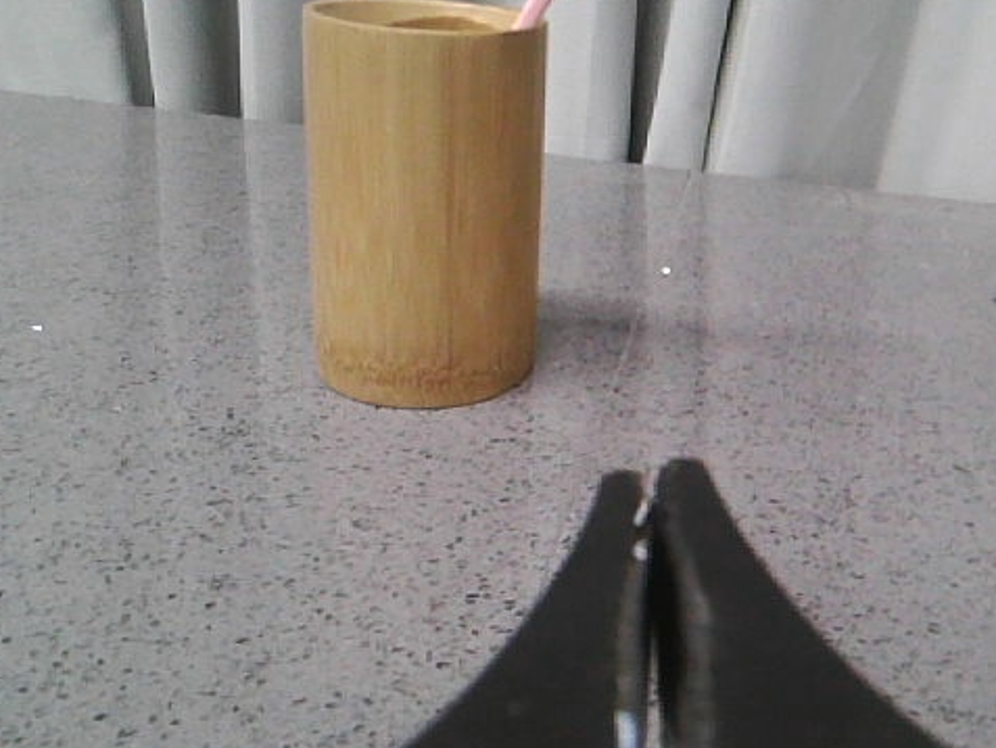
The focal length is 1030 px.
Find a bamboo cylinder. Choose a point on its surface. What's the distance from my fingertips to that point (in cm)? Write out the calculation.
Where the fingertips would meet: at (673, 544), depth ~ 11.7 cm
Bamboo cylinder: at (424, 88), depth ~ 30.6 cm
Ahead = object depth - fingertip depth = 30.6 - 11.7 = 18.9 cm
Right of the fingertips ~ -6.9 cm
Down from the fingertips ~ -8.3 cm
Distance = sqrt(ahead**2 + right**2 + down**2) = sqrt(18.9**2 + (-6.9)**2 + (-8.3)**2) = 21.8 cm
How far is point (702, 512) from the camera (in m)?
0.10
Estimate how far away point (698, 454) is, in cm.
33.5
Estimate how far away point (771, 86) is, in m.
0.67
